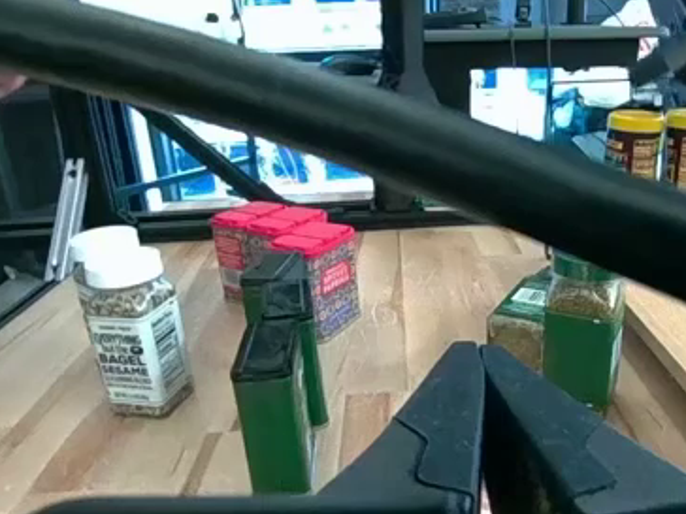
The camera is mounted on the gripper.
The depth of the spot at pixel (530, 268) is 60cm.
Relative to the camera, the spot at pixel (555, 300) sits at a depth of 36cm.
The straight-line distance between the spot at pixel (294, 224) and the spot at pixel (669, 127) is 36cm.
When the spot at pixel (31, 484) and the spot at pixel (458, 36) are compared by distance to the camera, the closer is the spot at pixel (31, 484).
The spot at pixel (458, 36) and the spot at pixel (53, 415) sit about 61cm from each other.
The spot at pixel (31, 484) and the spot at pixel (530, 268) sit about 45cm from each other.
